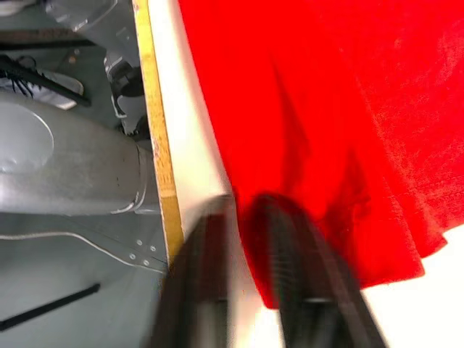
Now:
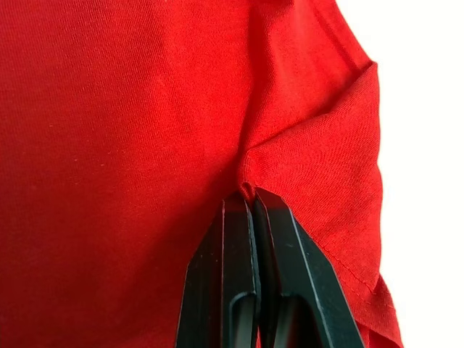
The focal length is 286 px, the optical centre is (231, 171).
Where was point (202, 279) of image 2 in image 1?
on the gripper
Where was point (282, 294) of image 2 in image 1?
on the gripper
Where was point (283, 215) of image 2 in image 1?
on the gripper
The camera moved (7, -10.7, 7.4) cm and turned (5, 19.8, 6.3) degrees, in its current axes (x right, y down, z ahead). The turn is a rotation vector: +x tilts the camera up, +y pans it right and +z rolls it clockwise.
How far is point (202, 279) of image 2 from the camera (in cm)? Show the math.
In image 1: it moves with the camera, so can't triangulate
Estimated depth ≈ 6.0 cm
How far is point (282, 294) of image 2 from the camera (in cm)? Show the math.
In image 1: it moves with the camera, so can't triangulate
Estimated depth ≈ 5.5 cm
